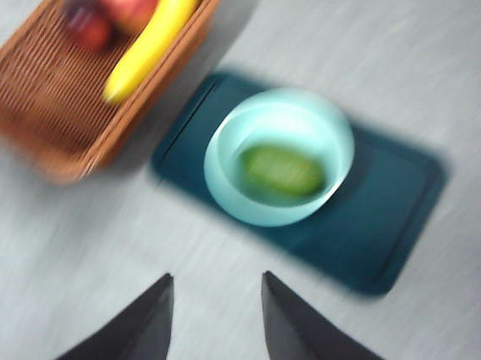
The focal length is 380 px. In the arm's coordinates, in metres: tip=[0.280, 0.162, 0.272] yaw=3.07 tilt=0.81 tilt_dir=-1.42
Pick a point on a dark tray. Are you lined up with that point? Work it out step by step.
Dark tray: pixel (360, 237)
Going straight down, the gripper lands at: (275, 335)
Gap right in the picture: about 0.082 m
Gap up in the picture: about 0.084 m
Picture right, in the arm's axes = (cos(yaw), sin(yaw)) = (cos(3.07), sin(3.07)) = (-0.997, 0.072)
Picture up, in the arm's axes = (-sin(yaw), cos(yaw)) = (-0.072, -0.997)
Move = gap right * picture right + gap up * picture up = 0.082 * (-0.997, 0.072) + 0.084 * (-0.072, -0.997) = (-0.088, -0.078) m
New position = tip + move = (0.280, 0.162) + (-0.088, -0.078) = (0.192, 0.084) m
Distance to move = sqrt((-0.088)^2 + (-0.078)^2) = 0.118 m
Lined up (within 0.02 m)? 0.118 >= 0.02, so no
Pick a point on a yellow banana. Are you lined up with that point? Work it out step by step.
Yellow banana: pixel (176, 8)
Going straight down, the gripper lands at: (275, 335)
Gap right in the picture: about -0.080 m
Gap up in the picture: about 0.318 m
Picture right, in the arm's axes = (cos(yaw), sin(yaw)) = (cos(3.07), sin(3.07)) = (-0.997, 0.072)
Picture up, in the arm's axes = (-sin(yaw), cos(yaw)) = (-0.072, -0.997)
Move = gap right * picture right + gap up * picture up = -0.080 * (-0.997, 0.072) + 0.318 * (-0.072, -0.997) = (0.057, -0.323) m
New position = tip + move = (0.280, 0.162) + (0.057, -0.323) = (0.337, -0.161) m
Distance to move = sqrt(0.057^2 + (-0.323)^2) = 0.328 m
Lined up (within 0.02 m)? 0.328 >= 0.02, so no
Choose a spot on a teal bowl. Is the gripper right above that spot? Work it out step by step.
Teal bowl: pixel (285, 117)
Going straight down, the gripper lands at: (275, 335)
Gap right in the picture: about 0.025 m
Gap up in the picture: about 0.189 m
Picture right, in the arm's axes = (cos(yaw), sin(yaw)) = (cos(3.07), sin(3.07)) = (-0.997, 0.072)
Picture up, in the arm's axes = (-sin(yaw), cos(yaw)) = (-0.072, -0.997)
Move = gap right * picture right + gap up * picture up = 0.025 * (-0.997, 0.072) + 0.189 * (-0.072, -0.997) = (-0.039, -0.187) m
New position = tip + move = (0.280, 0.162) + (-0.039, -0.187) = (0.241, -0.025) m
Distance to move = sqrt((-0.039)^2 + (-0.187)^2) = 0.191 m
Lined up (within 0.02 m)? 0.191 >= 0.02, so no
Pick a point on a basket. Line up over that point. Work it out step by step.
Basket: pixel (36, 96)
Going straight down, the gripper lands at: (275, 335)
Gap right in the picture: about -0.266 m
Gap up in the picture: about 0.267 m
Picture right, in the arm's axes = (cos(yaw), sin(yaw)) = (cos(3.07), sin(3.07)) = (-0.997, 0.072)
Picture up, in the arm's axes = (-sin(yaw), cos(yaw)) = (-0.072, -0.997)
Move = gap right * picture right + gap up * picture up = -0.266 * (-0.997, 0.072) + 0.267 * (-0.072, -0.997) = (0.246, -0.285) m
New position = tip + move = (0.280, 0.162) + (0.246, -0.285) = (0.526, -0.123) m
Distance to move = sqrt(0.246^2 + (-0.285)^2) = 0.376 m
Lined up to begin with (within 0.02 m)? 0.376 >= 0.02, so no
